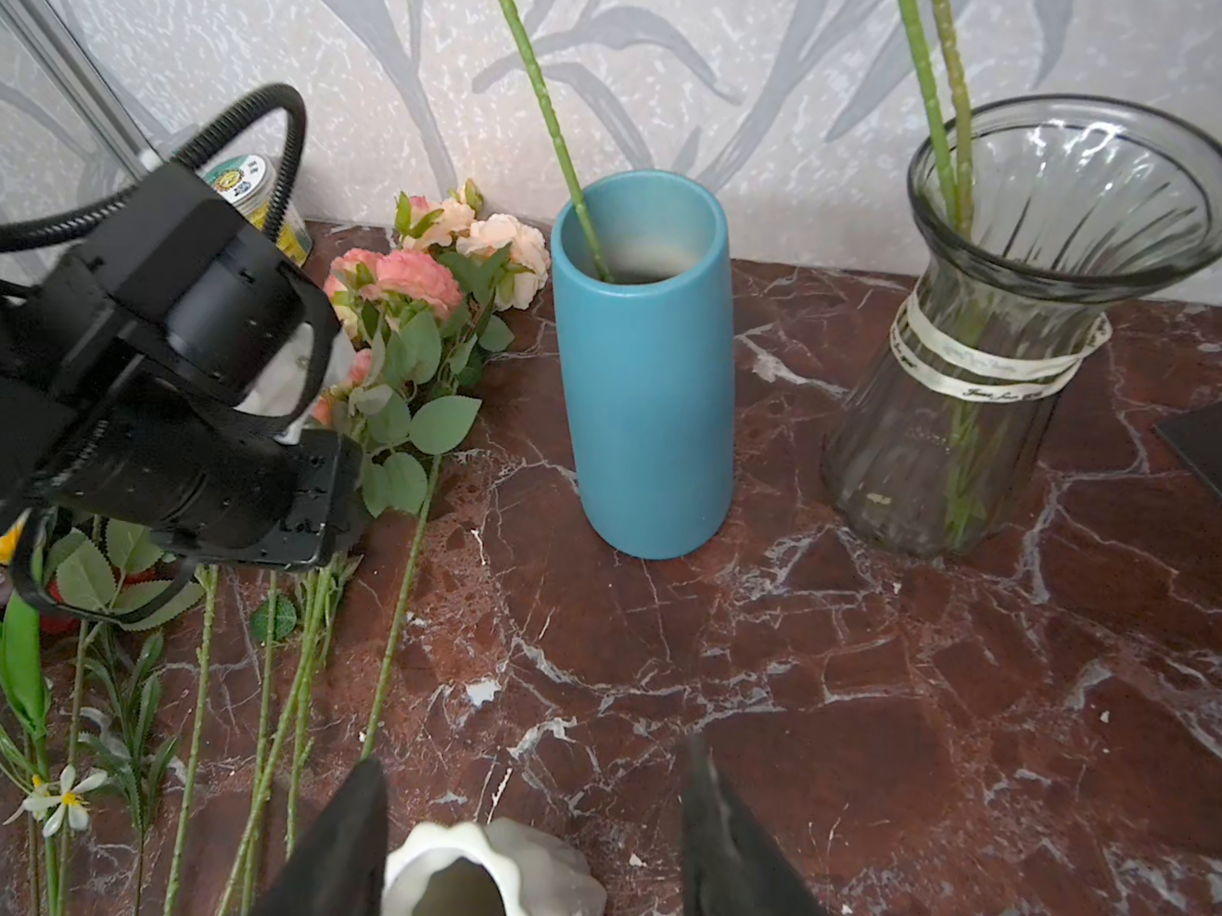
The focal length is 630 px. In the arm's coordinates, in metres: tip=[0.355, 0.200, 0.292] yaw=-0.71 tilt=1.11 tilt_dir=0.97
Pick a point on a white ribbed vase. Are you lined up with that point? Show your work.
White ribbed vase: pixel (477, 899)
Where the gripper would land if it went straight down: (654, 881)
Error right in the image ≈ -0.044 m
Error up in the image ≈ -0.012 m
Image right, in the arm's axes = (cos(yaw), sin(yaw)) = (cos(-0.71), sin(-0.71)) = (0.758, -0.652)
Image up, in the arm's axes = (-sin(yaw), cos(yaw)) = (0.652, 0.758)
Move = error right × image right + error up × image up = -0.044 × (0.758, -0.652) + (-0.012) × (0.652, 0.758) = (-0.041, 0.020) m
New position = tip + move = (0.355, 0.200) + (-0.041, 0.020) = (0.314, 0.220) m
Distance to move = √((-0.041)² + 0.020²) = 0.046 m
Lined up (within 0.02 m)? 0.046 ≥ 0.02, so no
